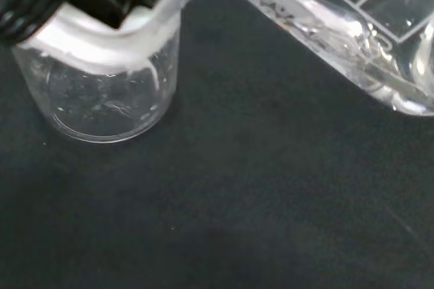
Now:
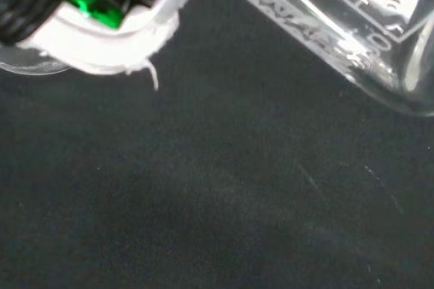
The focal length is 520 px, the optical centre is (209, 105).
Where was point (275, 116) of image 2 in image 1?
[357, 162]
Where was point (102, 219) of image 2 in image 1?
[180, 281]
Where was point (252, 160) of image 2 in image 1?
[336, 210]
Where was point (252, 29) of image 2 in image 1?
[321, 76]
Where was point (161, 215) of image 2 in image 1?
[242, 275]
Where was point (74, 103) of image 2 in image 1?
[146, 166]
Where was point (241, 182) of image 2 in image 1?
[326, 235]
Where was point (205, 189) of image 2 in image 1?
[287, 244]
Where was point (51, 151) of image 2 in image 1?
[126, 214]
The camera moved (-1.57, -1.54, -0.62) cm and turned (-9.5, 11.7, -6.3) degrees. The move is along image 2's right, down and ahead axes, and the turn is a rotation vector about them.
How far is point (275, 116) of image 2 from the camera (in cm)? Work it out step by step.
Same point in image 1: (357, 162)
Lens distortion: small
Corrected for the turn = (357, 162) rotated by (9.5, -11.7, 6.3) degrees = (244, 84)
Disparity in y = 84 - 116 = -32 px
Pixels from centre = 84 - 105 = -21 px
Depth = (focal length * move down - pixels from centre * move ahead) / disparity = (520 * (-1.54) - (-21) * (-0.62)) / (-32) = (-800.8 - 13.02) / (-32) = -813.82 / (-32) = 25.4 cm
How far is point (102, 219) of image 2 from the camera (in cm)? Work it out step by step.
Same point in image 1: (180, 281)
Lens distortion: small
Corrected for the turn = (180, 281) rotated by (9.5, -11.7, 6.3) degrees = (59, 184)
Disparity in x = 59 - 102 = -43 px
Pixels from centre = 59 - 209 = -150 px
Depth = (focal length * move right - pixels from centre * move ahead) / disparity = (520 * (-1.57) - (-150) * (-0.62)) / (-43) = (-816.4 - 93) / (-43) = -909.4 / (-43) = 21.1 cm
